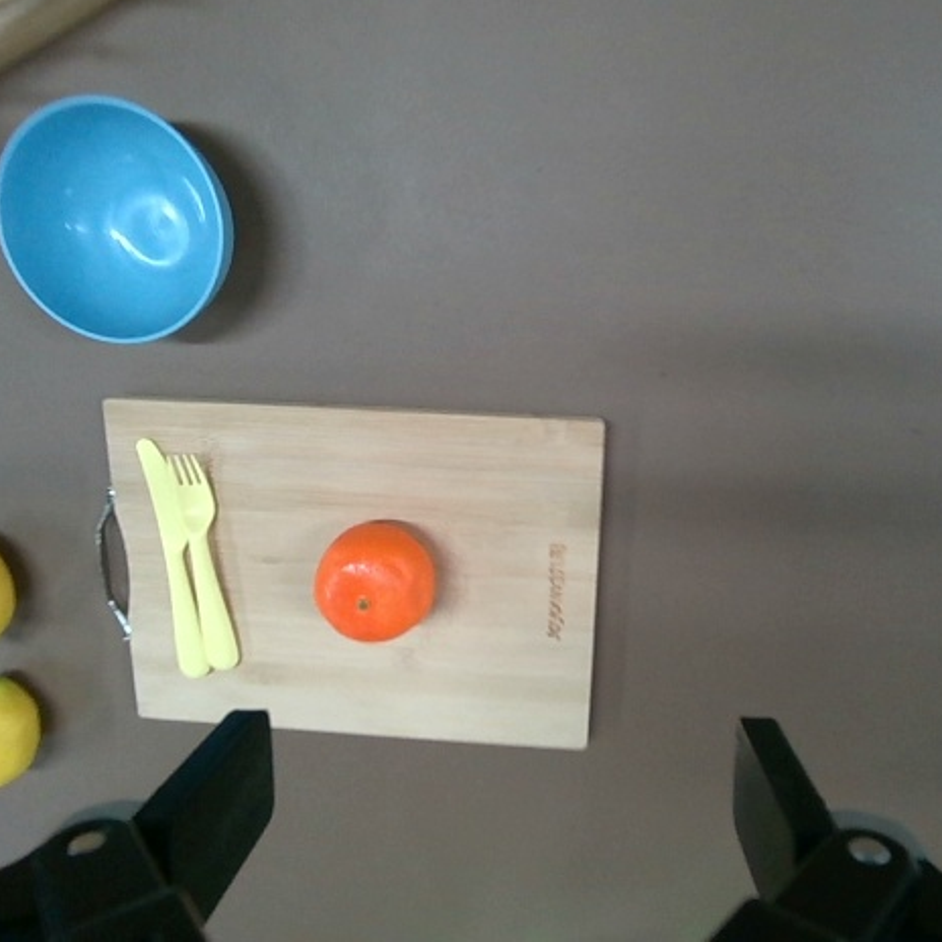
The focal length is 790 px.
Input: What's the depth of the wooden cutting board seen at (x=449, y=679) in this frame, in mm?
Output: ~555 millimeters
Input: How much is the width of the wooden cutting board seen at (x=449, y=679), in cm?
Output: ~32.6 centimeters
